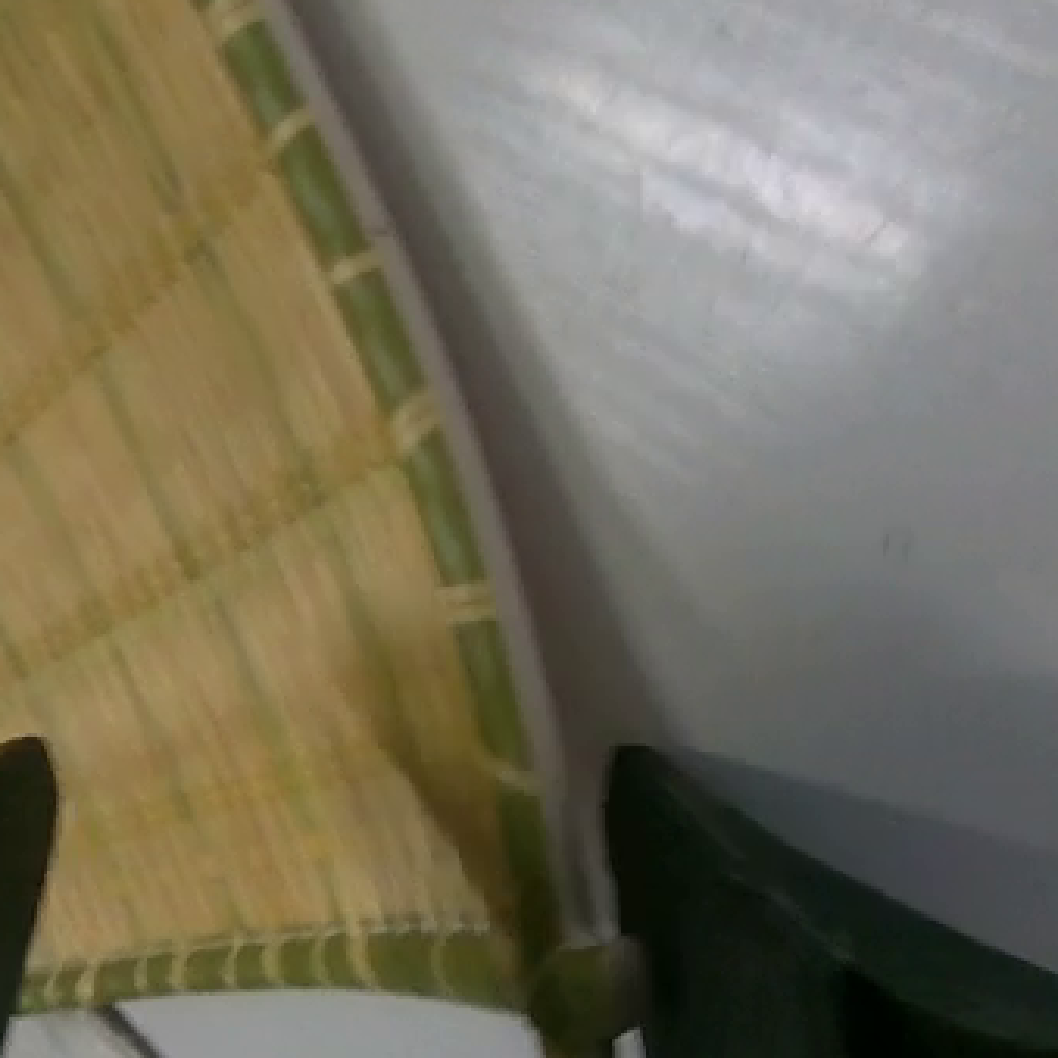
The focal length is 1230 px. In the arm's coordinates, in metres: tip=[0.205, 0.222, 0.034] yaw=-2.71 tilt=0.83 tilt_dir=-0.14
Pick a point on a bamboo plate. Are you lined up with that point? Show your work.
Bamboo plate: at (32, 435)
Going straight down, the gripper lands at: (398, 726)
Gap right in the image: about -0.083 m
Gap up in the image: about 0.020 m
Image right, in the arm's axes = (cos(yaw), sin(yaw)) = (cos(-2.71), sin(-2.71)) = (-0.908, -0.418)
Image up, in the arm's axes = (-sin(yaw), cos(yaw)) = (0.418, -0.908)
Move = gap right * image right + gap up * image up = -0.083 * (-0.908, -0.418) + 0.020 * (0.418, -0.908) = (0.084, 0.017) m
Goal = tip + move = (0.205, 0.222) + (0.084, 0.017) = (0.289, 0.239) m
Length of the move = sqrt(0.084^2 + 0.017^2) = 0.086 m
Lined up (within 0.02 m)? 0.086 >= 0.02, so no
